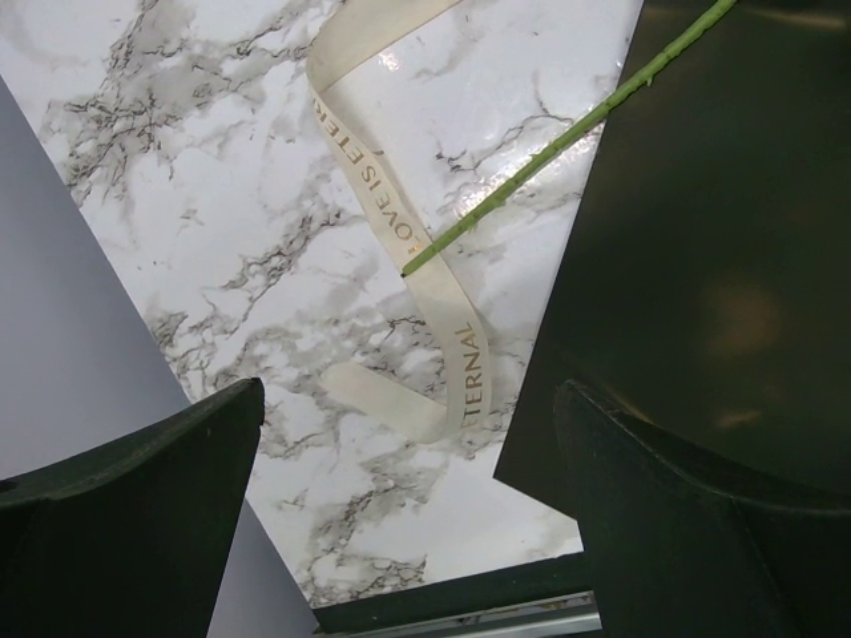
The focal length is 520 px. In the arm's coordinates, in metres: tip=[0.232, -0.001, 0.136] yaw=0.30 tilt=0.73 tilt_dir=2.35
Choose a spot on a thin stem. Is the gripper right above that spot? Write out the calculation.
Thin stem: pixel (575, 133)
Spot straight below the gripper: (510, 307)
Gap right in the image: about 0.028 m
Gap up in the image: about 0.080 m
Image right, in the arm's axes = (cos(yaw), sin(yaw)) = (cos(0.30), sin(0.30)) = (0.955, 0.296)
Image up, in the arm's axes = (-sin(yaw), cos(yaw)) = (-0.296, 0.955)
Move = gap right * image right + gap up * image up = 0.028 * (0.955, 0.296) + 0.080 * (-0.296, 0.955) = (0.003, 0.085) m
Goal = tip + move = (0.232, -0.001) + (0.003, 0.085) = (0.235, 0.084) m
Length of the move = sqrt(0.003^2 + 0.085^2) = 0.085 m
Lined up (within 0.02 m)? 0.085 >= 0.02, so no
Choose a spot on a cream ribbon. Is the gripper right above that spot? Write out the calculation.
Cream ribbon: pixel (364, 27)
Spot straight below the gripper: (510, 307)
Gap right in the image: about -0.075 m
Gap up in the image: about 0.134 m
Image right, in the arm's axes = (cos(yaw), sin(yaw)) = (cos(0.30), sin(0.30)) = (0.955, 0.296)
Image up, in the arm's axes = (-sin(yaw), cos(yaw)) = (-0.296, 0.955)
Move = gap right * image right + gap up * image up = -0.075 * (0.955, 0.296) + 0.134 * (-0.296, 0.955) = (-0.111, 0.106) m
Goal = tip + move = (0.232, -0.001) + (-0.111, 0.106) = (0.121, 0.105) m
Length of the move = sqrt((-0.111)^2 + 0.106^2) = 0.153 m
Lined up (within 0.02 m)? 0.153 >= 0.02, so no
